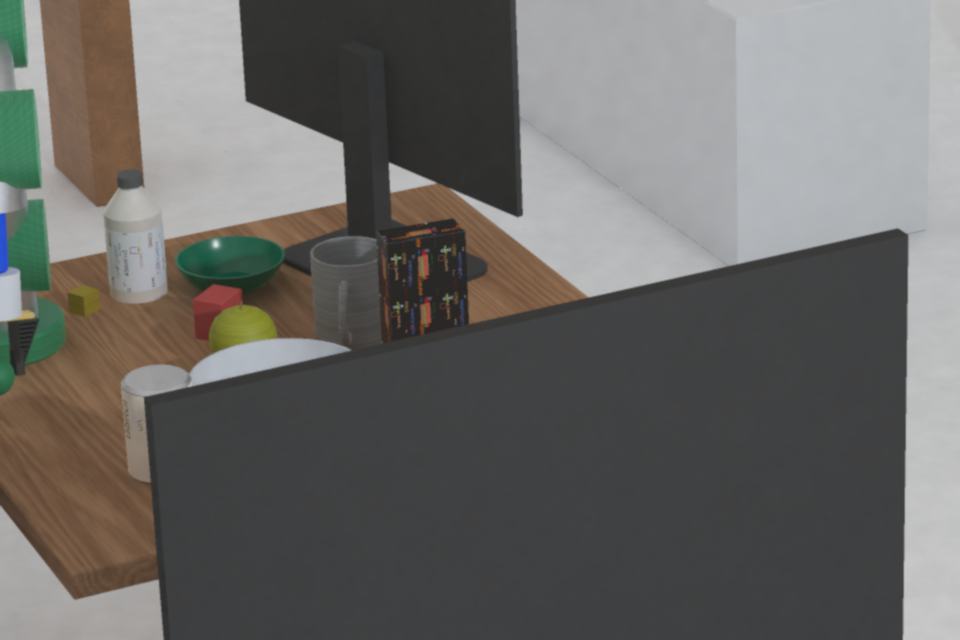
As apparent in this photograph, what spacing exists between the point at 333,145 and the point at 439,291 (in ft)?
8.273

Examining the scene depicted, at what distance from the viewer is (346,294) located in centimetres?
402.3

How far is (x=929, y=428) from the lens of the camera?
527.3cm

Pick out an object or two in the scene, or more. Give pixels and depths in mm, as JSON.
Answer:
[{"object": "monitor", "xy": [394, 97], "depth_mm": 4196}, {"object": "mug", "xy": [346, 292], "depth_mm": 4024}]

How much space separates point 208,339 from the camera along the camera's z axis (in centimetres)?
413.8

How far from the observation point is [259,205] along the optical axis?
6.159 meters

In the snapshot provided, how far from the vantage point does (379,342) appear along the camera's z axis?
4.088m

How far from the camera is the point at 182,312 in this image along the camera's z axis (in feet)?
13.833

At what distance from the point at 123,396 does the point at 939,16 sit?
3.438 metres

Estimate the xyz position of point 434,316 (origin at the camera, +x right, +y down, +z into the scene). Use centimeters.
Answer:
(-4.9, -0.4, 391.8)

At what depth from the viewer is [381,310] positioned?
12.902 feet

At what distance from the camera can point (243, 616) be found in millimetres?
3340

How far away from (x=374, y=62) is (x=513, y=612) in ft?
3.051

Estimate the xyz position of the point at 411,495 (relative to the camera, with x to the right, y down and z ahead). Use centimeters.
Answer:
(-6.4, 16.4, 337.2)

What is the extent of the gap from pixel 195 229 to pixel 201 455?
9.300ft

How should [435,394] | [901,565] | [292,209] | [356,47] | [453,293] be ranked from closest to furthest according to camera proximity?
[435,394], [901,565], [453,293], [356,47], [292,209]

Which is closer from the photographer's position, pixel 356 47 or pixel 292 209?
pixel 356 47

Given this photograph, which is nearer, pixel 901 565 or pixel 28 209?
pixel 901 565
